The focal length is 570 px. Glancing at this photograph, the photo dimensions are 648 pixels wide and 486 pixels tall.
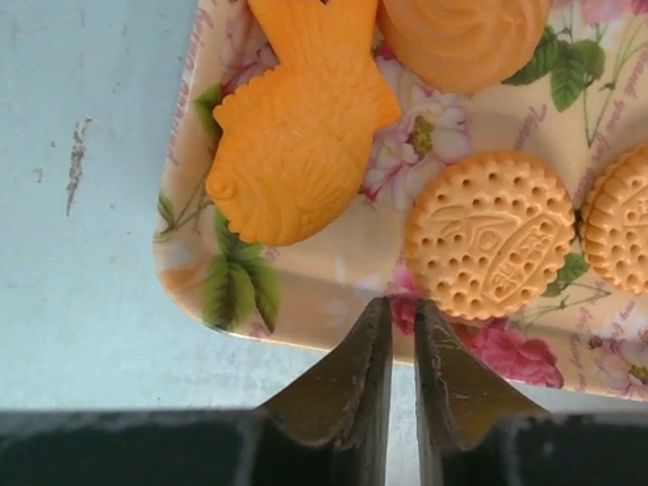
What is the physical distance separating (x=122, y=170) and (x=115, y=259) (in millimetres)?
24

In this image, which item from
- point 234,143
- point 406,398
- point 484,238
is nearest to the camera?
point 234,143

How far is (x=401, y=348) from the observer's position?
15.6cm

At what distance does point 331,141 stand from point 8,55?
7.2 centimetres

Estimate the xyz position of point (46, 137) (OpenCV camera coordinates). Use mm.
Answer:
(-63, -24, 140)

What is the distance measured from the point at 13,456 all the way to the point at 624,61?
0.515 ft

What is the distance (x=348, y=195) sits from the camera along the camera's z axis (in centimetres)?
13.3

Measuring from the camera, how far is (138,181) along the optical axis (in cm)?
14.6

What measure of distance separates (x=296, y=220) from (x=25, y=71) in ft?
0.220

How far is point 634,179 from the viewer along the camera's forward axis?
142mm

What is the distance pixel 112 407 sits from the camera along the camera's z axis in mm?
169

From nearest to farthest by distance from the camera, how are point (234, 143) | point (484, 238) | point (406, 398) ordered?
point (234, 143), point (484, 238), point (406, 398)

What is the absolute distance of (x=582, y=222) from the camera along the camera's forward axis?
0.512 ft

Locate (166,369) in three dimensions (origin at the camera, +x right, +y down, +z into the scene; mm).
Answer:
(-43, 36, 167)

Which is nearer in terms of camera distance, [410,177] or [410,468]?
[410,177]

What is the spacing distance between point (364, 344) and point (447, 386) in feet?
0.083

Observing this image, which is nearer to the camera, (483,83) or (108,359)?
(483,83)

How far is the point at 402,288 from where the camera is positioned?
0.526 feet

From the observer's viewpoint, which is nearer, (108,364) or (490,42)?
(490,42)

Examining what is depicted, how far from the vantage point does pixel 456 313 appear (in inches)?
6.05

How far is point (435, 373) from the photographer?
0.091 meters

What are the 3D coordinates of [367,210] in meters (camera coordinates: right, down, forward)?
(0.012, -0.009, 0.150)

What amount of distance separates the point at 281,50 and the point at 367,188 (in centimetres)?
4.2
